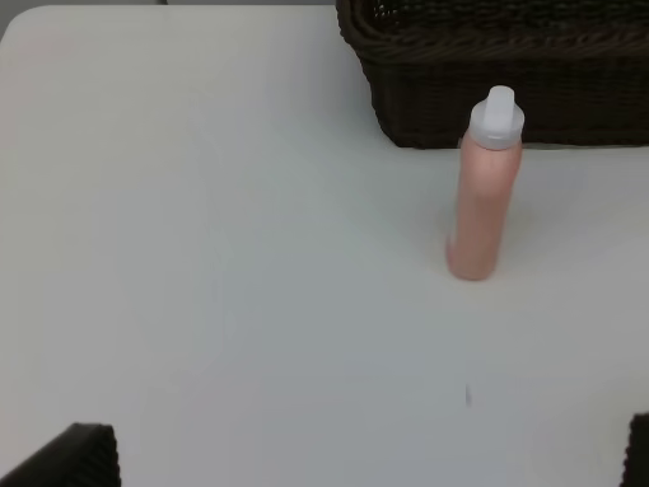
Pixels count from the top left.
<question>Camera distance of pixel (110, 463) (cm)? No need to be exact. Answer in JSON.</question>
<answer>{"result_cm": 12}</answer>
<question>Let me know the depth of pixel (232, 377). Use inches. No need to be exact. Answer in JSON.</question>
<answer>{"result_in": 17}</answer>
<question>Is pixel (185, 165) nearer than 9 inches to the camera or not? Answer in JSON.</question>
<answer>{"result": false}</answer>
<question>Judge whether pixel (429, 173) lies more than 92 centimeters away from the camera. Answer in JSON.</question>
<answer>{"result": false}</answer>
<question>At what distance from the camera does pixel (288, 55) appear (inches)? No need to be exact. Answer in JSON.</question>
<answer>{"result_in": 24}</answer>
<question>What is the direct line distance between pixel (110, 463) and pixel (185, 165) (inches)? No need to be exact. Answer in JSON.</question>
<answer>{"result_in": 17}</answer>
